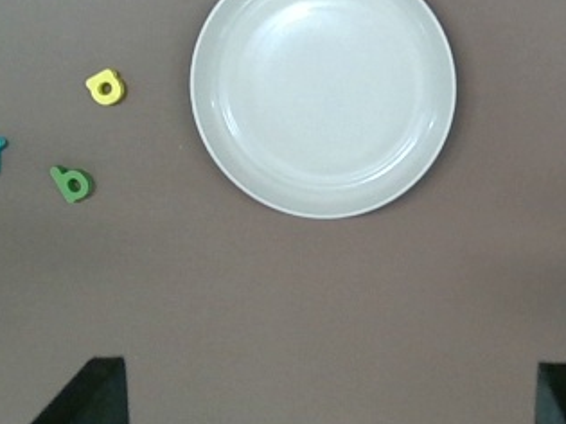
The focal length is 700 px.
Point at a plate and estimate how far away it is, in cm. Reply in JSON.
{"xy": [320, 60], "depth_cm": 53.4}
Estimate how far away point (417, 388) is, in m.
0.575
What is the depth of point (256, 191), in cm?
53.6
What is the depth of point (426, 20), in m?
0.512
